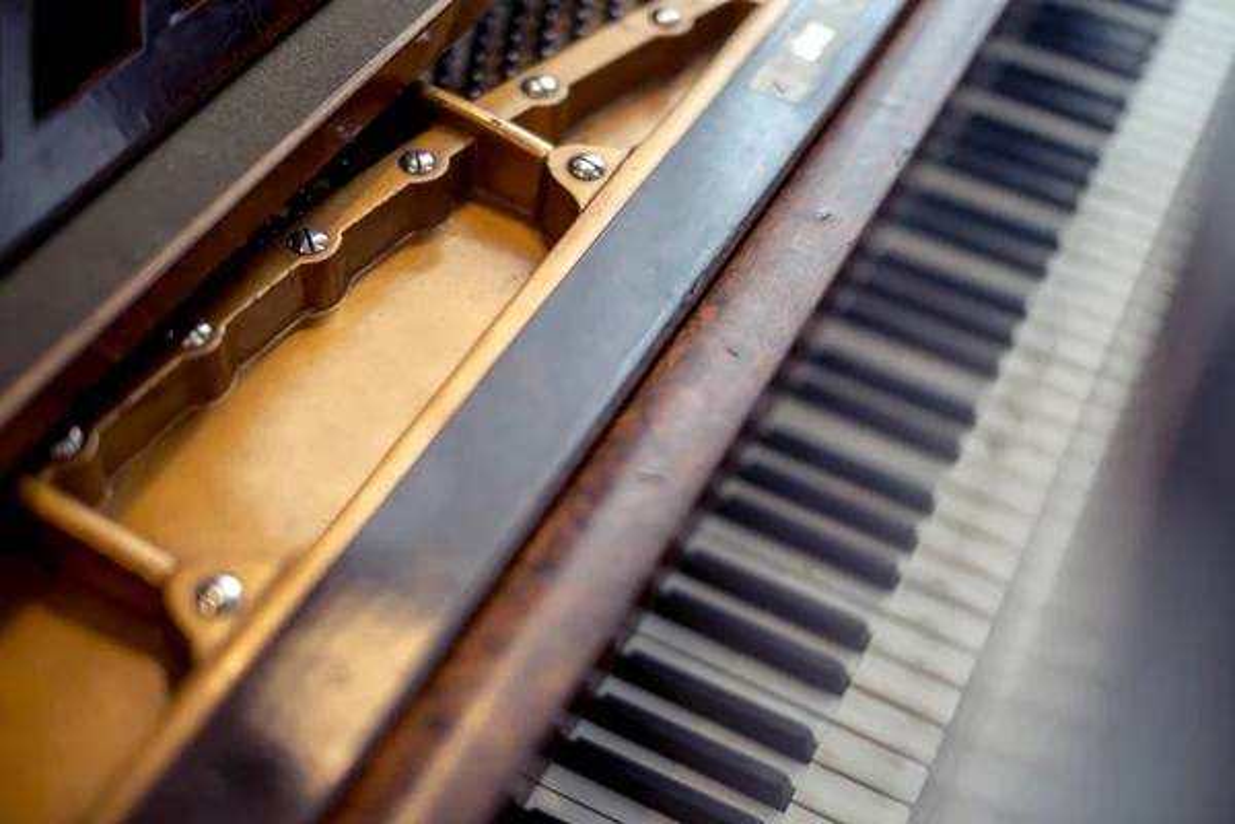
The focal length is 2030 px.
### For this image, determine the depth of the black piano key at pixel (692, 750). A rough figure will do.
79 centimeters.

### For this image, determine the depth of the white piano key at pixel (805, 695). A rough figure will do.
82 centimeters.

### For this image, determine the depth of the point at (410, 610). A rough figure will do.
67 centimeters.

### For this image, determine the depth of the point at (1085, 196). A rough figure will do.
102 centimeters.

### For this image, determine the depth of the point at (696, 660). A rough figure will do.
81 centimeters.

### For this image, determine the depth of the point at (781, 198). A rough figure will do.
81 centimeters.

